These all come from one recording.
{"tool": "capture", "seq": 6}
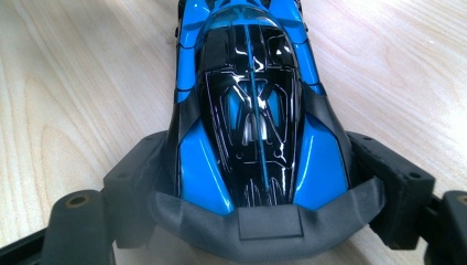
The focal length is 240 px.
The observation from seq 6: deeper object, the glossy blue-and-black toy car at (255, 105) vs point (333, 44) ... point (333, 44)
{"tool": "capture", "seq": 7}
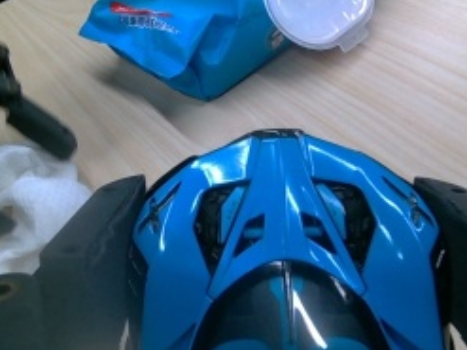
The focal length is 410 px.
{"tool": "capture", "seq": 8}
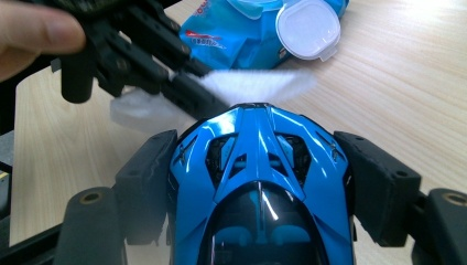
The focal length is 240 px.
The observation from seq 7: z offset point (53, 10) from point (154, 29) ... 5.9 in
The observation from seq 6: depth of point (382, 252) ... 3.4 in
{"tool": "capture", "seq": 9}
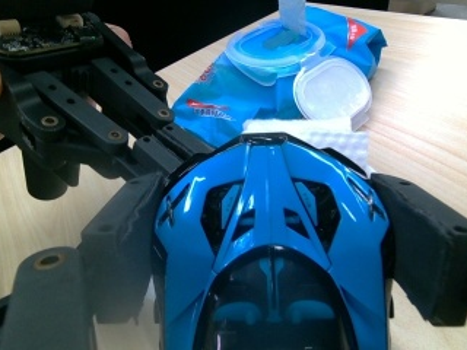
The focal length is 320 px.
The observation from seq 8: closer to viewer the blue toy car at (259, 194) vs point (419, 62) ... the blue toy car at (259, 194)
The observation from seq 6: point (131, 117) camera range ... 4.8 in
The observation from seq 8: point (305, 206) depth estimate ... 2.7 in
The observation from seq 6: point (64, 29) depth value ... 6.2 in
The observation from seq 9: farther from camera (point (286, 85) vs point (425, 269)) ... point (286, 85)
